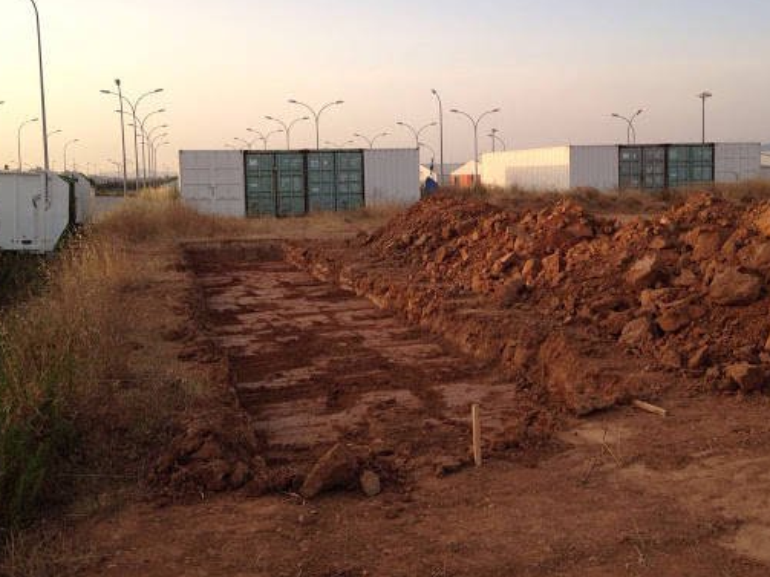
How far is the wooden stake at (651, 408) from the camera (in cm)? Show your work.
Edges: (631, 401), (667, 414)
Actual size ≈ 32.3 cm
Size in pixels = √((667 - 631)² + (414 - 401)²) = 38 px
Focal length ≈ 860 px
Depth = focal length · actual size / size in pixels = 860 · 32.3 / 38 = 731.0 cm
